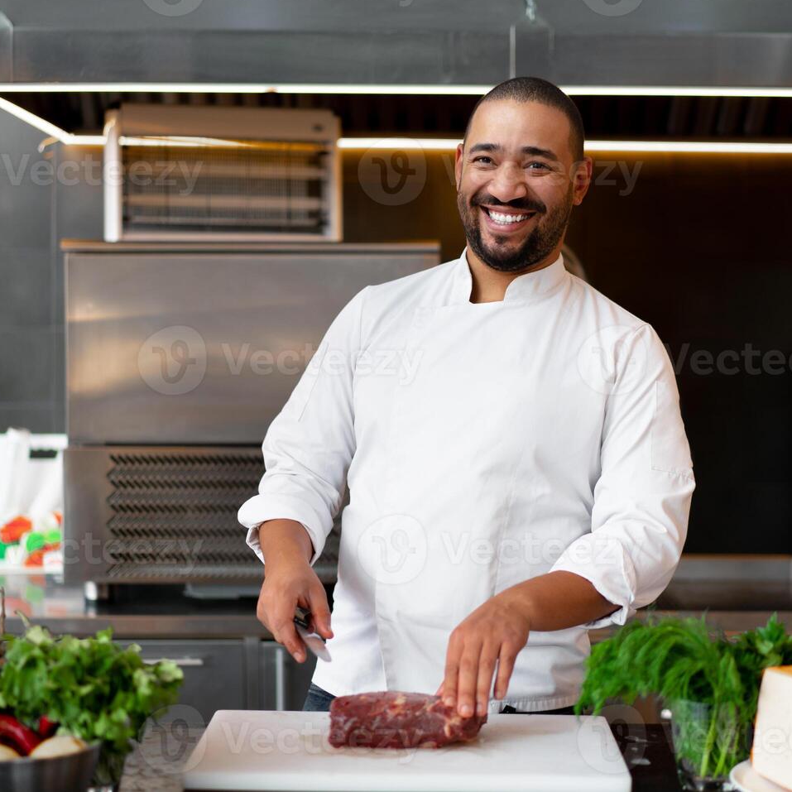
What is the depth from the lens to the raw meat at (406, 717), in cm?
137.2
